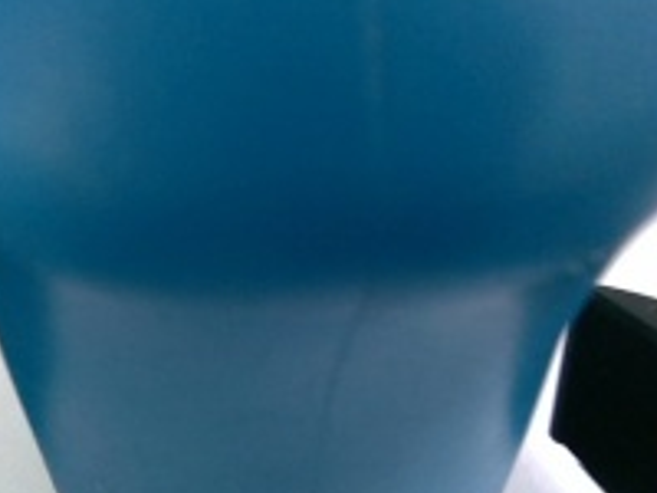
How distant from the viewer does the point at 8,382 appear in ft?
0.62

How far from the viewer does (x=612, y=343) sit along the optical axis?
0.09m

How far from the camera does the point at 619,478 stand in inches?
3.62

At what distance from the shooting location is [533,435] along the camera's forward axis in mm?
197

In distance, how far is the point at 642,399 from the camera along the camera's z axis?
0.09 meters

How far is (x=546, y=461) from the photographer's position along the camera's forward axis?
0.629ft

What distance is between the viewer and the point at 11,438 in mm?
178

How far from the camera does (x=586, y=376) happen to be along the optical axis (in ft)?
0.32

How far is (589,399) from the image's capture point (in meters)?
0.10
